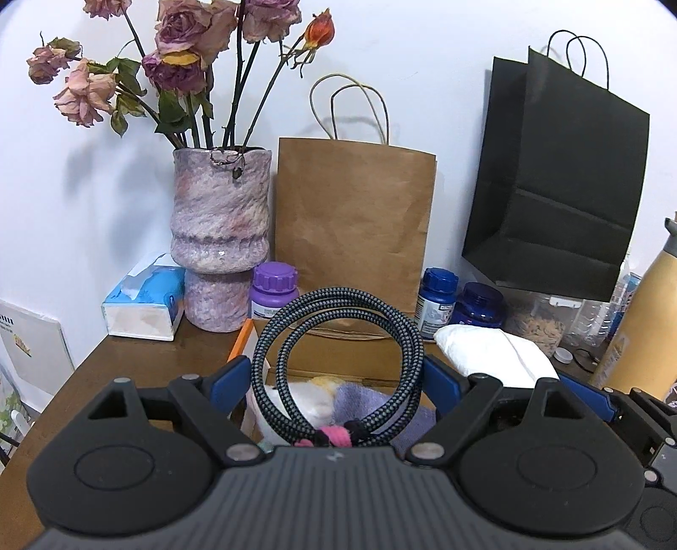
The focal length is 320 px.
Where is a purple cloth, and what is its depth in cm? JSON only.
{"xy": [356, 402], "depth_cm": 22.8}
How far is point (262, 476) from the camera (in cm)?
5.0
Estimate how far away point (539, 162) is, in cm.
31.0
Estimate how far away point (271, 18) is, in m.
0.193
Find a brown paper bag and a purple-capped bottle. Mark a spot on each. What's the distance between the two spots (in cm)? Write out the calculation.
Brown paper bag: at (351, 203), depth: about 37.3 cm
Purple-capped bottle: at (273, 289), depth: about 36.0 cm
Offset in the image plane: about 13.7 cm
Depth offset = 37.3 - 36.0 = 1.3 cm
Straight-line distance = sqrt(offset in the image plane^2 + depth offset^2) = sqrt(13.7^2 + 1.3^2) = 13.8 cm
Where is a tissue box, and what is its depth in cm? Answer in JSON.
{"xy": [144, 306], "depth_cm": 33.7}
